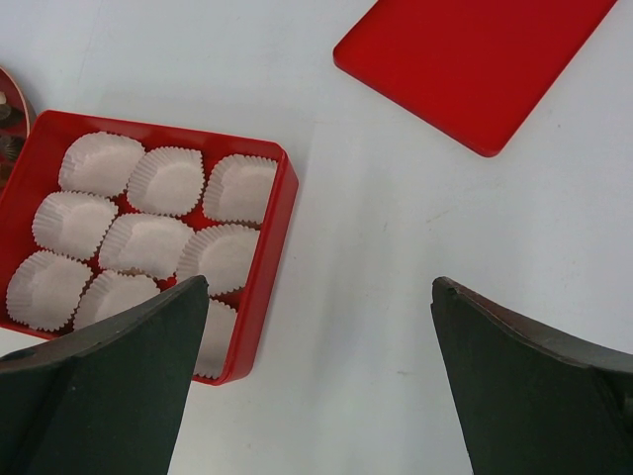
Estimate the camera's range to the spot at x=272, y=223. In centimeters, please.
Its depth is about 32.0 cm.
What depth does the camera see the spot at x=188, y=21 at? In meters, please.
Maybe 0.446 m.
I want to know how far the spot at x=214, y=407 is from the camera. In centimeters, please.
I'd estimate 33.3 cm.
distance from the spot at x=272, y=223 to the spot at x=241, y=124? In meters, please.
approx 0.141 m
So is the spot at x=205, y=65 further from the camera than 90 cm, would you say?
nope
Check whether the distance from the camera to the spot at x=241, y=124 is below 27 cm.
nope
